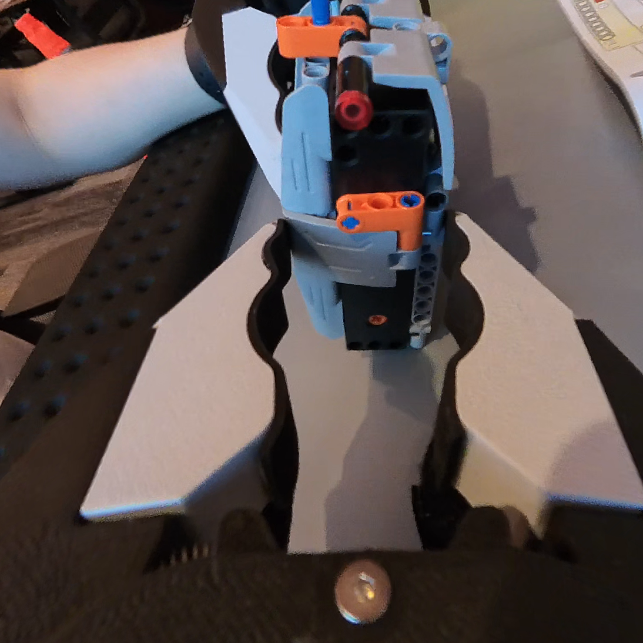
Which is closest to the camera between the surface at <246, 404> and the model at <369, 161>? Format: JSON
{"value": "surface at <246, 404>"}
What's the difference between how far the surface at <46, 15> is and how far the surface at <224, 536> is from the camera? In cm, please. Format: JSON
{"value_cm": 223.9}
The surface at <365, 326> is how far from the camera? In cm, please. Format: JSON
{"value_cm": 17.4}
Find the distance between the surface at <131, 29> and the camera. In cm, please. Format: JSON
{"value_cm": 225.4}
Tell me how far into the scene the surface at <629, 277> sits, measured from the camera. In cm, please. Format: JSON
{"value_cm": 16.2}
How far off is the surface at <308, 579> from whoever took this picture? In cm, please. Format: JSON
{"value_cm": 5.6}
Any idea how far the model at <369, 161> is from the surface at <365, 326>? In cm, please. Format: JSON
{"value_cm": 7.2}
If you measured straight from the surface at <46, 15> to the surface at <131, 29> with a ruler, what would you get? In cm, please. Format: JSON
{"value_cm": 43.1}
